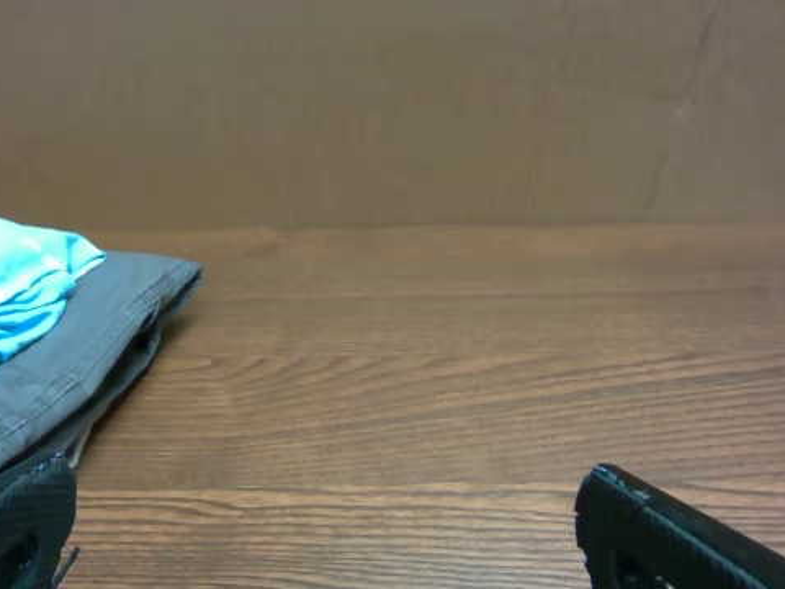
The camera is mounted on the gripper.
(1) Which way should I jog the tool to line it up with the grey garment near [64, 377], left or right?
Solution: left
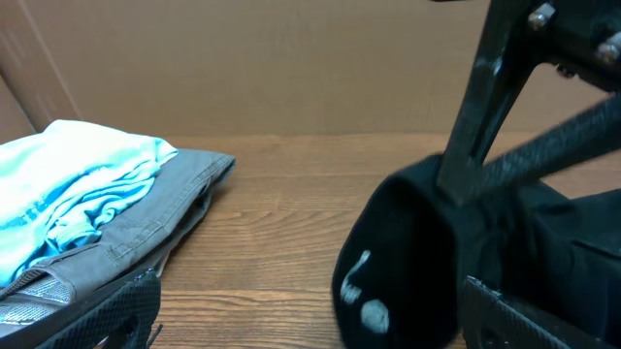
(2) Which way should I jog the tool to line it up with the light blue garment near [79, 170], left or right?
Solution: left
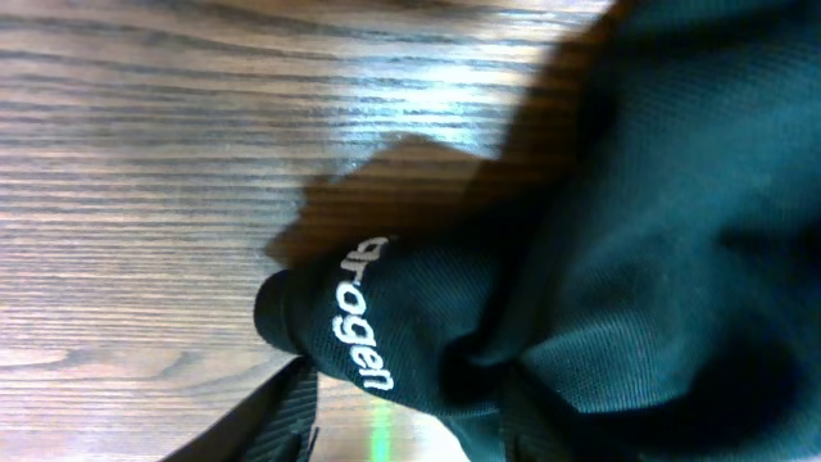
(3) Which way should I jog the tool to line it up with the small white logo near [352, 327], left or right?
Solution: left
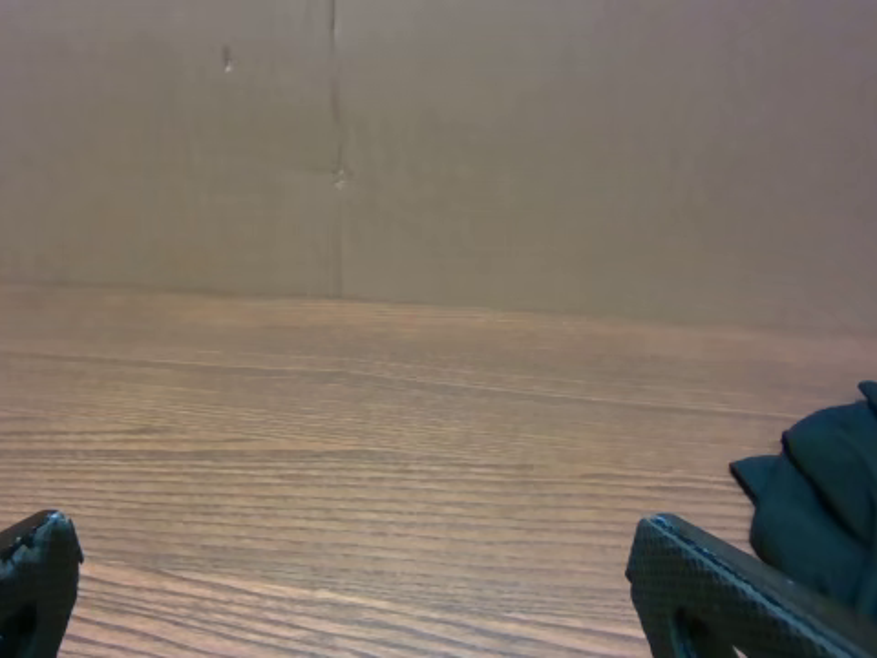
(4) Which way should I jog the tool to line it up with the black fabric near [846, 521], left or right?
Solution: right
